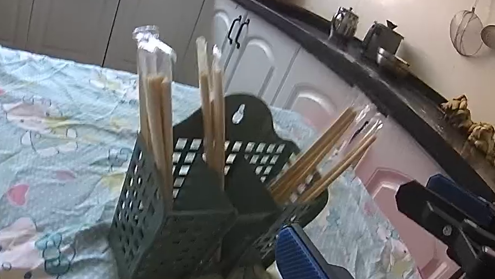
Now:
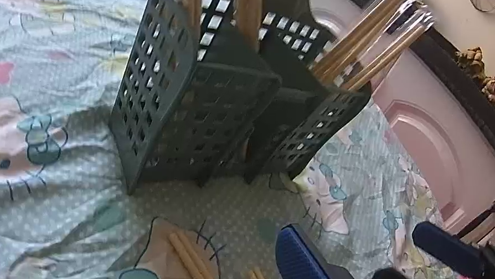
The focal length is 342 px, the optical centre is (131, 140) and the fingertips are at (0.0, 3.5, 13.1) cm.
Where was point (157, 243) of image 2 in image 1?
out of view
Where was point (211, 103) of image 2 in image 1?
[183, 233]
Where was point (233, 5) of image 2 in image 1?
[203, 144]
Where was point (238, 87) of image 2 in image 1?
[202, 222]
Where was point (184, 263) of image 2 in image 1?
out of view
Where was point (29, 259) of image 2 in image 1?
out of view
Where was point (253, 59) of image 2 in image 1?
[216, 197]
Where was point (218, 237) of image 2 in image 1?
out of view
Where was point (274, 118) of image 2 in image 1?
[239, 233]
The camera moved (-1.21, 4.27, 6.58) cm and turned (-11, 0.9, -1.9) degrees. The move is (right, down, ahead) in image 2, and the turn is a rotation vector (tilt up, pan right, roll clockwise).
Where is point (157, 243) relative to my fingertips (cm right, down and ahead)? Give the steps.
In image 1: out of view, so can't triangulate
Estimated depth ≈ 20.2 cm
Right of the camera ≈ 1.6 cm
Down from the camera ≈ 6.3 cm
Offset = (right, down, depth) - fingertips = (1.6, 6.3, 20.2) - (0.0, 3.5, 13.1) = (1.6, 2.8, 7.1) cm
Between the fingers? no
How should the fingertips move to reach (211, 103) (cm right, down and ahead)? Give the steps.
In image 1: (183, 233)
Lens distortion: too large to triangulate
Estimated depth ≈ 18.5 cm
Right of the camera = (x - centre x) * depth / focal length = (211 - 131) * 18.5 / 342 = 4.3 cm
Down from the camera = (y - centre y) * depth / focal length = (103 - 140) * 18.5 / 342 = -2.0 cm
Offset = (right, down, depth) - fingertips = (4.3, -2.0, 18.5) - (0.0, 3.5, 13.1) = (4.3, -5.5, 5.4) cm
Between the fingers? no
